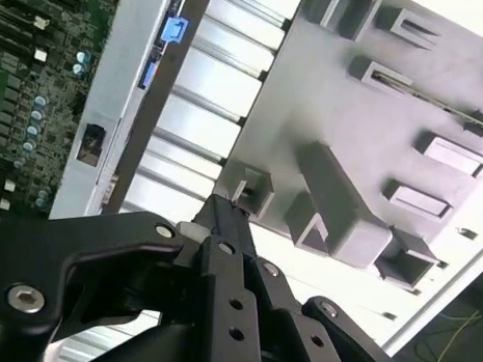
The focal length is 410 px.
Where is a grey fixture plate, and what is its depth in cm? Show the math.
Pixel: (312, 101)
Opposite edges: (266, 80), (478, 180)
Apparent span = sqrt((478 - 266)**2 + (180 - 80)**2) = 234 px
Real span ~ 20.2 cm
Distance = focal length * real span / apparent span = 410 * 20.2 / 234 = 35.4 cm
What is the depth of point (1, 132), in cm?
33.5
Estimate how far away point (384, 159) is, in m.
0.354
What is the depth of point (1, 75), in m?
0.316
